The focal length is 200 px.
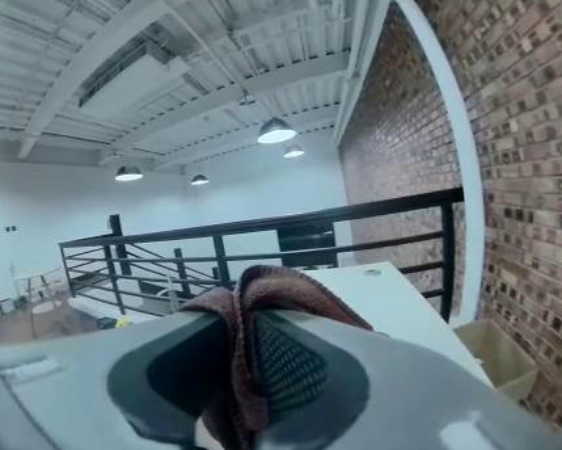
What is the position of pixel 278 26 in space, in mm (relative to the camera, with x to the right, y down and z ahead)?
(73, -2203, 1632)

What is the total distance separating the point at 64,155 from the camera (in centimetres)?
244.5

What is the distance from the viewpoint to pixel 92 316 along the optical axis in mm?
1782

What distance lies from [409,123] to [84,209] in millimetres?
5497

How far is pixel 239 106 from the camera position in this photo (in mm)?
3451

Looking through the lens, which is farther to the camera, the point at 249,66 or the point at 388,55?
the point at 249,66

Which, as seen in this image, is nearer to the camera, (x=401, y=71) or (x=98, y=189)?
(x=401, y=71)

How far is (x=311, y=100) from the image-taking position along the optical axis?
3.754 metres

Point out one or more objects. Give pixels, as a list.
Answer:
- brown cloth [244,374]

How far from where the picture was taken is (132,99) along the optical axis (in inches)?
68.95

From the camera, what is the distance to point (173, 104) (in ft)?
8.795

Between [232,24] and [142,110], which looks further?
[142,110]

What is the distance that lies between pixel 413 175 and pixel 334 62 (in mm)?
1972

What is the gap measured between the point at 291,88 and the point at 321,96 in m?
0.854

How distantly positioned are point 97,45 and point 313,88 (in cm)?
344.6

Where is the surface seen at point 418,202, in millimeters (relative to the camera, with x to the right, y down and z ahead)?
(764, -108, 1019)

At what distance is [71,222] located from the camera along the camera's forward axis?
2.665 metres

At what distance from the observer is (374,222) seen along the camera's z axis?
3426mm
